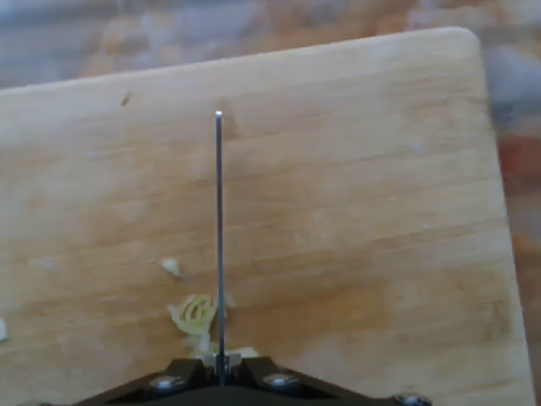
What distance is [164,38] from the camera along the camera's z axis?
292mm

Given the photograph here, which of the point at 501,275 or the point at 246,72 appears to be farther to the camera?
the point at 501,275

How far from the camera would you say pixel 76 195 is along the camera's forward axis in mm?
267

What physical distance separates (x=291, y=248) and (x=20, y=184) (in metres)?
0.129

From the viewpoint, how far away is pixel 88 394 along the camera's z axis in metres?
0.269

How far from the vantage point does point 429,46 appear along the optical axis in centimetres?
29.6

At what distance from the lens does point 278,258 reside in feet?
0.931

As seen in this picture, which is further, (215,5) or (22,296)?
(215,5)

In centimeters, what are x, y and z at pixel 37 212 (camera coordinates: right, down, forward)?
(-10.6, 0.4, 26.4)

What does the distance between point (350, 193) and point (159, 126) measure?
0.097 meters

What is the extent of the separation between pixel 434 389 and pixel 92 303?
0.171 metres

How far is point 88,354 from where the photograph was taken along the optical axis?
0.269 meters

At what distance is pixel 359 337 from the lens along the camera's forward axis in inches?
11.47

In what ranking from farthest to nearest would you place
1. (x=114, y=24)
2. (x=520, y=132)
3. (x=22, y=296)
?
(x=520, y=132) > (x=114, y=24) > (x=22, y=296)

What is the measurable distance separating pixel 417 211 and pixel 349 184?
37 mm

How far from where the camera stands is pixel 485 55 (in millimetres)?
321

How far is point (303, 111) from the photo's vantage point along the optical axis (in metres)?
0.285

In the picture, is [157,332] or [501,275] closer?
[157,332]

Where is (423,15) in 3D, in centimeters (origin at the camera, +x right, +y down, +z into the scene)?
(7.9, -9.8, 31.5)

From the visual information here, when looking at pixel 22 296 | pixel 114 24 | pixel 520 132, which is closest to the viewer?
pixel 22 296

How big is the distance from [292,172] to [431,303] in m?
0.095

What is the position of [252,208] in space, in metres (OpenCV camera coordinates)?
(-0.009, 0.003, 0.281)

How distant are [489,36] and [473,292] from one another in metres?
0.135
